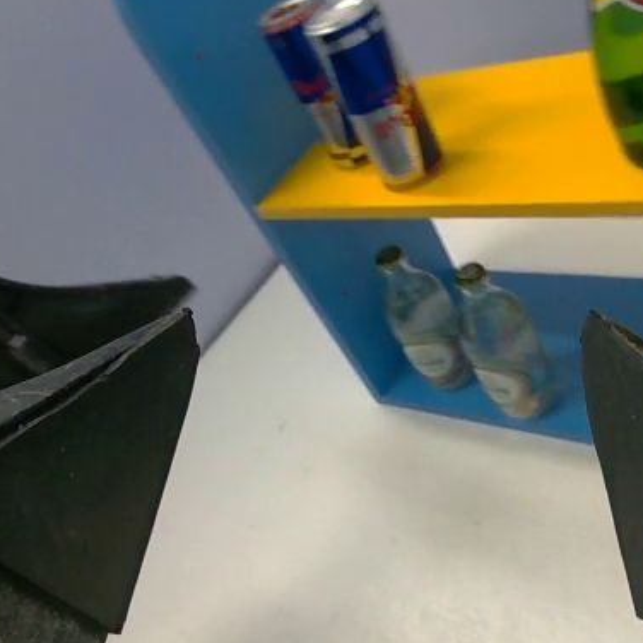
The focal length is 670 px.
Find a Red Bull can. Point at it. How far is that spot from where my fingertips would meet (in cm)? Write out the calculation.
Where the fingertips would meet: pixel (384, 331), depth ≈ 14.9 cm
Red Bull can: pixel (348, 33), depth ≈ 42.5 cm
Ahead = object depth − fingertip depth = 42.5 − 14.9 = 27.6 cm
Right of the fingertips ≈ -3.3 cm
Down from the fingertips ≈ -15.4 cm
Distance = √(ahead² + right² + down²) = √(27.6² + (-3.3)² + (-15.4)²) = 31.8 cm
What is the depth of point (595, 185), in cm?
40.7
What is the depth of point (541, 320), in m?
0.712
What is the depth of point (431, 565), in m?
0.561
